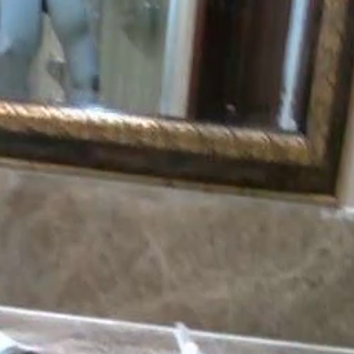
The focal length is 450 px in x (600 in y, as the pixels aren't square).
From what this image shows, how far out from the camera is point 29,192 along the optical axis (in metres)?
0.48

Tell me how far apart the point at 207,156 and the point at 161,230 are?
7.7 centimetres

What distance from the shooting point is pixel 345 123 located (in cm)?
53.4

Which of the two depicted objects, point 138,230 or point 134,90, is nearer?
point 138,230

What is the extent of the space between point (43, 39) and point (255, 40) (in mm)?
632

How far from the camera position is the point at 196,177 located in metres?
0.51

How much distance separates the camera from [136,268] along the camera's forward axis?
1.653 ft

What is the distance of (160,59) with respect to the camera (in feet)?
8.20

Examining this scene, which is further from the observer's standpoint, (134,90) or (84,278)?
(134,90)

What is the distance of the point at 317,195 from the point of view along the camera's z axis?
539 mm

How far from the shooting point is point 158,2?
2455 millimetres

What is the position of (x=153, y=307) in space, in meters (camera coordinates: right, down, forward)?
(-0.028, 0.112, 0.510)

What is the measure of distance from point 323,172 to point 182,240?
0.16m

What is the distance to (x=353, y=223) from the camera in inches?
21.38

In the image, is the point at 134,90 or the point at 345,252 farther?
the point at 134,90

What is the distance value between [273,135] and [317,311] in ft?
0.53

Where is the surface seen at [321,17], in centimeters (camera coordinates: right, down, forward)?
(14.4, -12.3, 52.3)

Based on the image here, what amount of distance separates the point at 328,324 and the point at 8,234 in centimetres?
37.1

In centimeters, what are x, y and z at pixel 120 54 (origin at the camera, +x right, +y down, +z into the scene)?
(-32.0, -50.4, 251.5)

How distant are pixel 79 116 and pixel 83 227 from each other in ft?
0.30

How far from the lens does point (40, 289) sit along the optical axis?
0.48 meters
